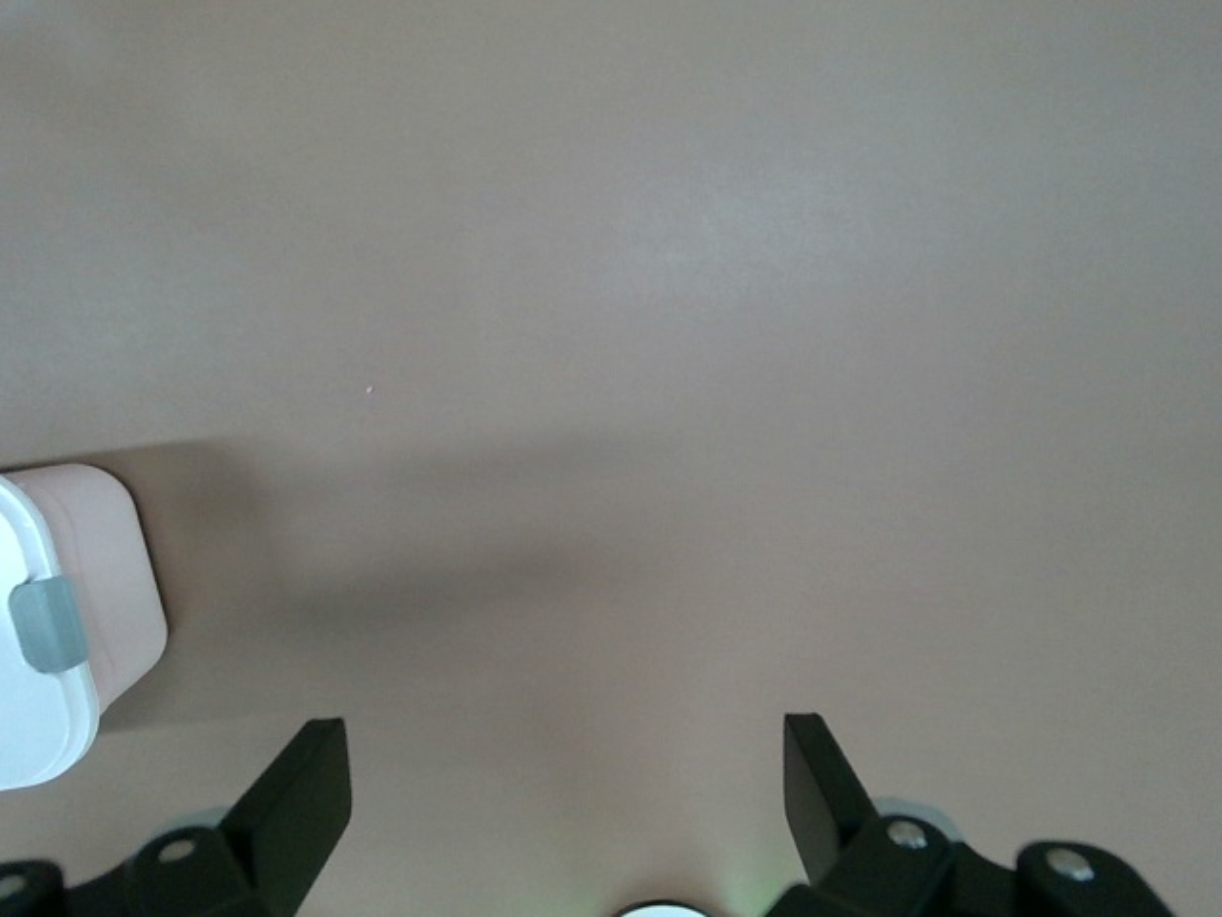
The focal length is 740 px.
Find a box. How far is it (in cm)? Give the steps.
Location: (94, 553)
Edges: (84, 465), (84, 755)
Span in pixels = 755 − 465 = 290 px
Physical span ≈ 22.5 cm
Distance from the camera = focal length × physical span ÷ span in pixels = 740 × 22.5 ÷ 290 = 57.4 cm
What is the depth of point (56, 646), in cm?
50.3
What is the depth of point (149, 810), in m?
0.70
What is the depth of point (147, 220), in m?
0.60
